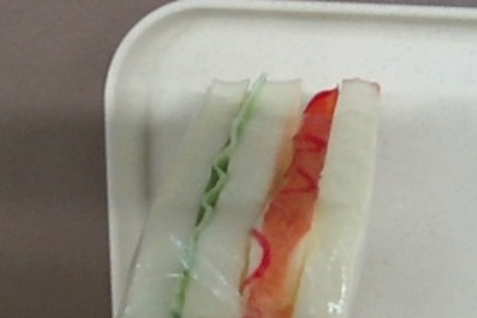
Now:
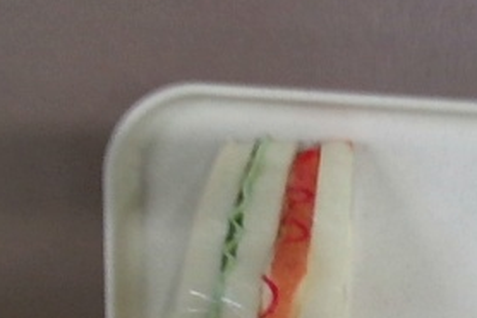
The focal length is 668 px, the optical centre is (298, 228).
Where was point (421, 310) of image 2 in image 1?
[445, 242]
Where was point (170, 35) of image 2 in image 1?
out of view
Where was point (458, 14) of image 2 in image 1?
out of view
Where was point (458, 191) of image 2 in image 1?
out of view
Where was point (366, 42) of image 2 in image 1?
out of view
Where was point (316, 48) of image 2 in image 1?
out of view
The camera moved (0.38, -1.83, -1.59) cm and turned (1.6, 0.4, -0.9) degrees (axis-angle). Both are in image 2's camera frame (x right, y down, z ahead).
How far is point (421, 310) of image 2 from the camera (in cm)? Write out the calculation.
Same point in image 1: (445, 242)
Lens distortion: small
Corrected for the turn = (445, 242) rotated by (-1.6, -0.4, 0.9) degrees = (440, 263)
Disparity in y = 263 - 310 = -47 px
Pixels from centre = 263 - 228 = 35 px
Depth = (focal length * move down - pixels from centre * move ahead) / disparity = (668 * (-1.83) - 35 * (-1.59)) / (-47) = (-1222.44 - (-55.65)) / (-47) = -1166.79 / (-47) = 24.8 cm
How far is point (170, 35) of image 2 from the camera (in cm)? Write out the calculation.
Same point in image 1: out of view, so can't triangulate
Depth: about 23.7 cm
